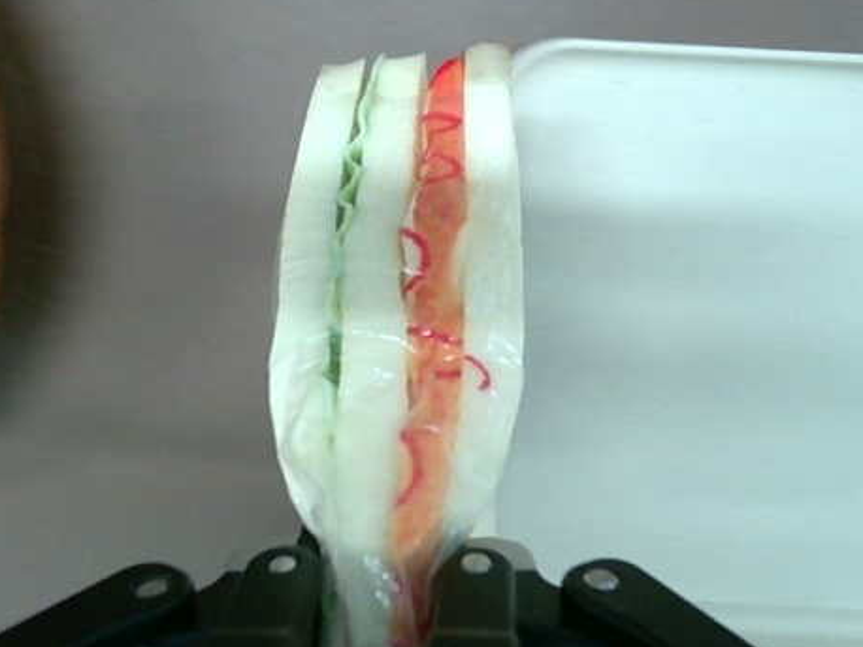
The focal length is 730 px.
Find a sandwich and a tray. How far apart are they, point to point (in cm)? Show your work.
Sandwich: at (400, 366), depth ≈ 13.2 cm
Tray: at (782, 338), depth ≈ 30.5 cm
Gap in the image plane ≈ 14.9 cm
Depth gap = 30.5 - 13.2 = 17.3 cm
Straight-line distance = √(gap in the image plane² + depth gap²) = √(14.9² + 17.3²) = 22.8 cm
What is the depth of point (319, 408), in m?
0.130
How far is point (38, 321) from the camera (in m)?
0.311
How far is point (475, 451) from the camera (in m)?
0.128
